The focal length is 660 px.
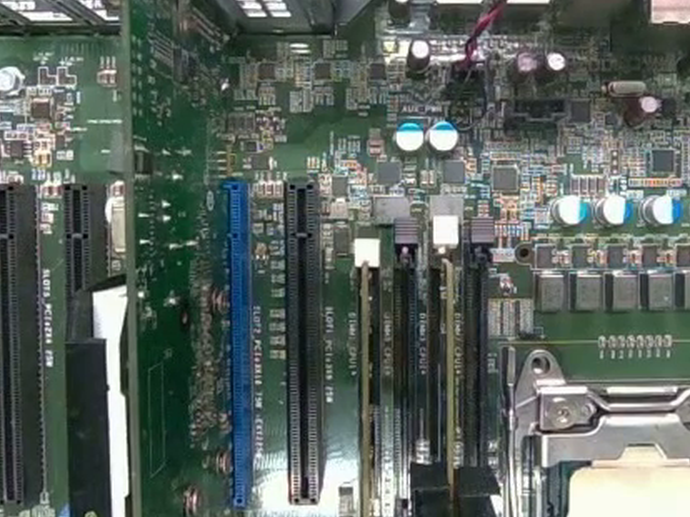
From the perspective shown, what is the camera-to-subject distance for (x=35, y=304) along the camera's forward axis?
19.7cm

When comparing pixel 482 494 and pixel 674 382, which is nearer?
pixel 482 494

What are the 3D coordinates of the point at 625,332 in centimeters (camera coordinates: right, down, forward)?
(8.1, 2.2, 18.5)

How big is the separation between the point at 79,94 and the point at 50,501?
0.388ft

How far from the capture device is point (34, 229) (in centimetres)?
19.6

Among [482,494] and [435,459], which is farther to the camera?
[435,459]

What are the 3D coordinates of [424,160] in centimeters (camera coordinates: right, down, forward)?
(2.3, -2.8, 18.7)

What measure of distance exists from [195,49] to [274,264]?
0.065 m

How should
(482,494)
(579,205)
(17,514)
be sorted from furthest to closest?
(17,514) > (579,205) > (482,494)

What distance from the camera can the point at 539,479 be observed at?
0.612 ft

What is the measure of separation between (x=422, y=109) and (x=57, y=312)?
12.0cm

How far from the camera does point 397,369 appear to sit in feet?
0.620

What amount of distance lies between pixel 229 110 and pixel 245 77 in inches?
0.42

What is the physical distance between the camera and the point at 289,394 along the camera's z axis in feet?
0.628

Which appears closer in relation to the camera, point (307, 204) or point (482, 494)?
point (482, 494)

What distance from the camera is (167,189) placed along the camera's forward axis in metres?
0.136

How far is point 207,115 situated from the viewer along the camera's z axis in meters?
0.162

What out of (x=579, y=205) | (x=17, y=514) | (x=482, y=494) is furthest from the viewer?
(x=17, y=514)

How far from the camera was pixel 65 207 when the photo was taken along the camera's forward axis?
18.8 centimetres

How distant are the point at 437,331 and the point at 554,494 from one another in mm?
60

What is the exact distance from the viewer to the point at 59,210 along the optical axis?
19.7cm

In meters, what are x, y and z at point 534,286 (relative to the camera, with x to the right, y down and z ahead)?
(0.055, 0.008, 0.187)

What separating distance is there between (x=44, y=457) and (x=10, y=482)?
10 mm
